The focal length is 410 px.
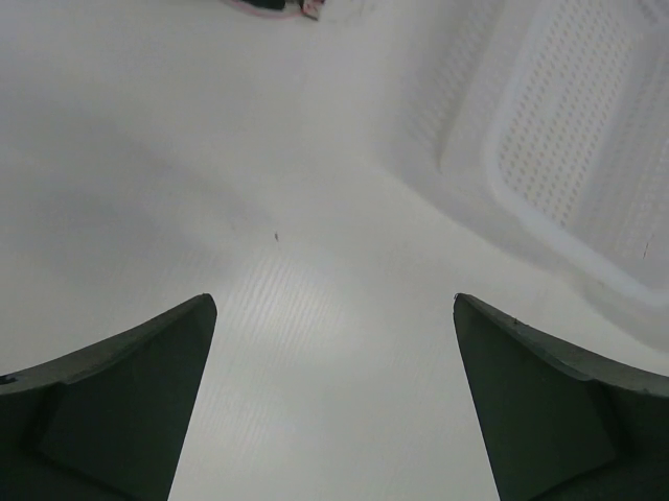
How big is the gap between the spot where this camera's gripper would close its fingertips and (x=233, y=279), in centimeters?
18.1

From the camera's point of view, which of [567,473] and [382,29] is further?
[382,29]

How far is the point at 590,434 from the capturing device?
6.9cm

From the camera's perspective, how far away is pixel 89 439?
78 millimetres

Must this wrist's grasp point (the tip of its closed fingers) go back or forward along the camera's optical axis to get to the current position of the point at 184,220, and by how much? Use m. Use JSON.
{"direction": "forward", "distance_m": 0.151}

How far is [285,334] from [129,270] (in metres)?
0.127

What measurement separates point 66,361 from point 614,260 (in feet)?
1.502

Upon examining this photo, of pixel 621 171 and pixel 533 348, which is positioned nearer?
pixel 533 348

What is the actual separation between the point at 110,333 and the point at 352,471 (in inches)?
9.41

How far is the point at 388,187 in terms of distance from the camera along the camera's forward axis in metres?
0.357

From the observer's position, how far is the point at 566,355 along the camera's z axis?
8.8 centimetres

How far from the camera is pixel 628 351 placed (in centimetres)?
49.9

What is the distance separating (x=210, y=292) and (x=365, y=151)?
17.2 centimetres

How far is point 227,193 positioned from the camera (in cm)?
30.9

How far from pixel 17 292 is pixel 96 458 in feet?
0.807

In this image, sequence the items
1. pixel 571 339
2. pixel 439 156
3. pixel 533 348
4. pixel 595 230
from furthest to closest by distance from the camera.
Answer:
pixel 571 339 > pixel 595 230 > pixel 439 156 > pixel 533 348

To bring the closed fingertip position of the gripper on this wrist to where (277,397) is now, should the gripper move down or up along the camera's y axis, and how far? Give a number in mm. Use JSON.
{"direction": "down", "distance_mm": 94}

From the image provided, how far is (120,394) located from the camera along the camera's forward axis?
0.088 metres

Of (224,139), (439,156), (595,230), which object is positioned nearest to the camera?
(224,139)

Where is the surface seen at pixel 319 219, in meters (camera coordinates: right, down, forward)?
(-0.005, -0.035, 0.337)

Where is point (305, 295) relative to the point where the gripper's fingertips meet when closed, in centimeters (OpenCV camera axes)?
(-1.5, 1.0, 18.9)

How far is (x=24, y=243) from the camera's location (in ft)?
0.877

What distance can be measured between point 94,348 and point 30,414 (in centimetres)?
3.6

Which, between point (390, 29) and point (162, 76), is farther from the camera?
point (390, 29)

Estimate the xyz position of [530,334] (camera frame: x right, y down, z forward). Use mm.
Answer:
(52, 18, 102)

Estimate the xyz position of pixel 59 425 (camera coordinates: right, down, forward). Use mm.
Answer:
(-45, 27, 70)

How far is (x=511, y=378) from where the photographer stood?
100mm
